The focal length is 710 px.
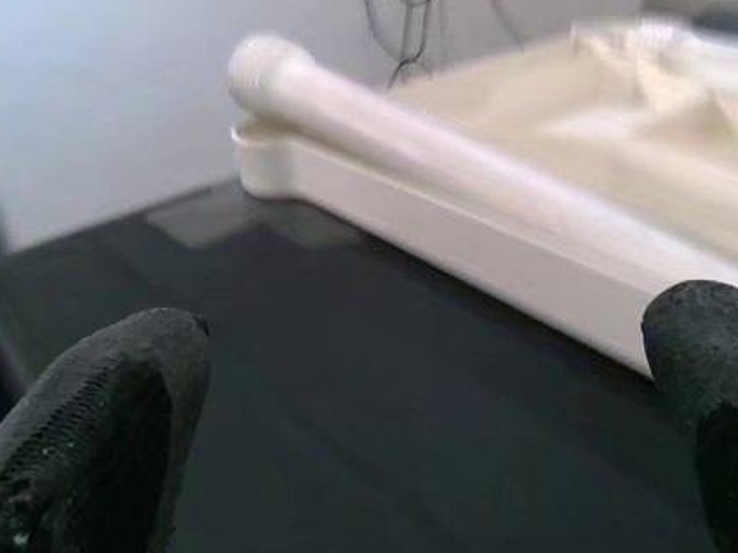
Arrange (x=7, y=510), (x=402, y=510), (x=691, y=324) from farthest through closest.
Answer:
(x=402, y=510)
(x=691, y=324)
(x=7, y=510)

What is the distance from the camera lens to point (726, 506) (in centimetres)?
7.9

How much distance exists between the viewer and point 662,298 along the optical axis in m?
0.10

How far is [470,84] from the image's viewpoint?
44.2cm

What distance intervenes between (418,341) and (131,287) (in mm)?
154

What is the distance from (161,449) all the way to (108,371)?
12 millimetres

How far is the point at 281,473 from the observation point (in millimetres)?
233

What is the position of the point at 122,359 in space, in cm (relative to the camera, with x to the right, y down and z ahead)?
(-2.7, 0.9, 7.7)

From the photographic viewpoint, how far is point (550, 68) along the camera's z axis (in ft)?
1.49

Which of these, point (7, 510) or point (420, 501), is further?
point (420, 501)

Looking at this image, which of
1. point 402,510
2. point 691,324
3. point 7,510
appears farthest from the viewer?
point 402,510

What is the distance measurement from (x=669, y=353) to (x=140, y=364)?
0.219ft

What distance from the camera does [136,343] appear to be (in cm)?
8.2

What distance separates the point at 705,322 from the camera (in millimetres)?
87

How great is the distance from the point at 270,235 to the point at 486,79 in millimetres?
177

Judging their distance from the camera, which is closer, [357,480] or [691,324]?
[691,324]

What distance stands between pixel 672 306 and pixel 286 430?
0.581 feet

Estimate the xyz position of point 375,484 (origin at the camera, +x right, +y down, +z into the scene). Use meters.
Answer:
(0.003, 0.067, 0.230)

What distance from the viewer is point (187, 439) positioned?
0.292ft

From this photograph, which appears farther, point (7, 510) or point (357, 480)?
point (357, 480)

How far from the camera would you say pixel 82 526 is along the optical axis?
0.07m

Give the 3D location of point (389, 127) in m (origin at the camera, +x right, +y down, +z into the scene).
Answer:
(0.011, -0.074, 0.347)

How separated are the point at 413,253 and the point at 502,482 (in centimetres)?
14.5
